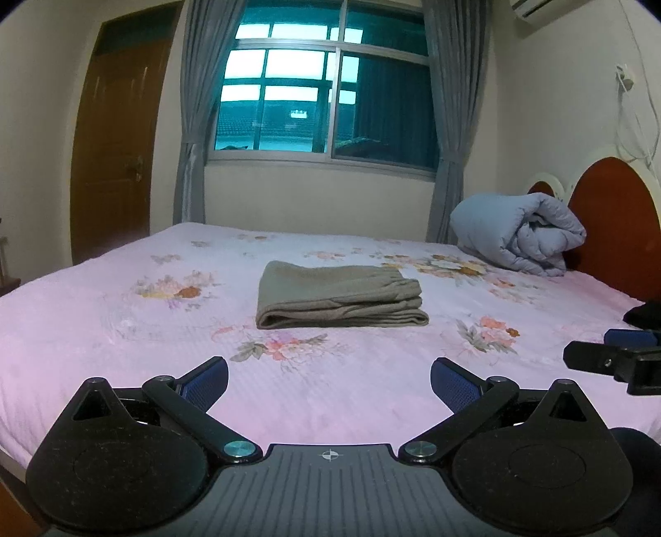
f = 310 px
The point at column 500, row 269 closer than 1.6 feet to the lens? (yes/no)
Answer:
no
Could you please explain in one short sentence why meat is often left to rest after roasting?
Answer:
Resting lets the juices settle back through the meat, so it stays moist when sliced.
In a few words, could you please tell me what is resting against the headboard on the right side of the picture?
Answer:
A rolled-up light blue quilt
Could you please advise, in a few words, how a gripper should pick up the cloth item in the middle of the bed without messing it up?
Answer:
Grip all layers firmly, lift slowly
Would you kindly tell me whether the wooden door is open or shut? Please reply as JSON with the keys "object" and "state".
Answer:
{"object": "wooden door", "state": "shut"}
